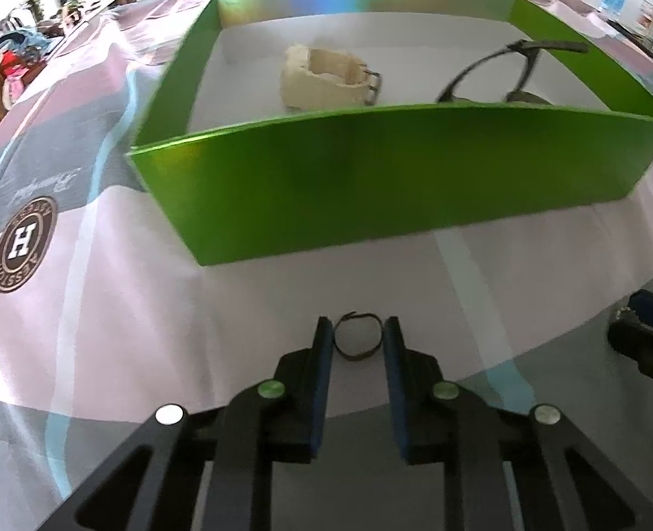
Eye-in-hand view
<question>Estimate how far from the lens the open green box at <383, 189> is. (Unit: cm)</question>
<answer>12.3</answer>
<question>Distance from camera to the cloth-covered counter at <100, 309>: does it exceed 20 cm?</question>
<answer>No</answer>
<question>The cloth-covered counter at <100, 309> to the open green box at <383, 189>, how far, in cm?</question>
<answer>14.9</answer>
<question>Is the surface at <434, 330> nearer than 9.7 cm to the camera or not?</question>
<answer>No</answer>
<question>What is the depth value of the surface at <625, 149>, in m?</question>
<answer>0.116</answer>
